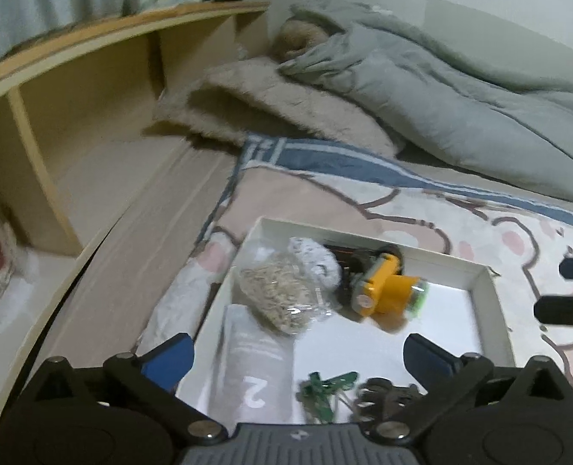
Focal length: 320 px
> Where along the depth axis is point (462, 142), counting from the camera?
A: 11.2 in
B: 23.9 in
B
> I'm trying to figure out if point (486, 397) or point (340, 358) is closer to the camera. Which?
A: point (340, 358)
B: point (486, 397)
B
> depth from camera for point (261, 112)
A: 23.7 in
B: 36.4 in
A
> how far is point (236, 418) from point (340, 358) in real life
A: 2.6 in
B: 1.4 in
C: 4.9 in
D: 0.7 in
C
